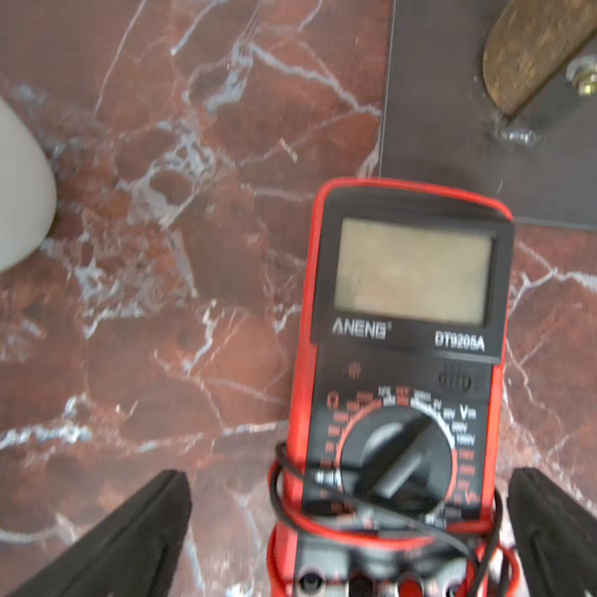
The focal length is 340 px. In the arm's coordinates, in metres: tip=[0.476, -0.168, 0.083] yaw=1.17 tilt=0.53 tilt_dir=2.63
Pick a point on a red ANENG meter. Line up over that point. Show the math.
Red ANENG meter: pixel (387, 506)
Going straight down, the gripper lands at: (341, 441)
Gap right in the image ~ 0.017 m
Gap up in the image ~ -0.021 m
Image right, in the arm's axes = (cos(yaw), sin(yaw)) = (cos(1.17), sin(1.17)) = (0.390, 0.921)
Image up, in the arm's axes = (-sin(yaw), cos(yaw)) = (-0.921, 0.390)
Move = gap right * image right + gap up * image up = 0.017 * (0.390, 0.921) + (-0.021) * (-0.921, 0.390) = (0.026, 0.007) m
Target = tip + move = (0.476, -0.168) + (0.026, 0.007) = (0.502, -0.161) m
Distance to move = sqrt(0.026**2 + 0.007**2) = 0.027 m
Lined up before moving (within 0.02 m)? 0.027 >= 0.02, so no
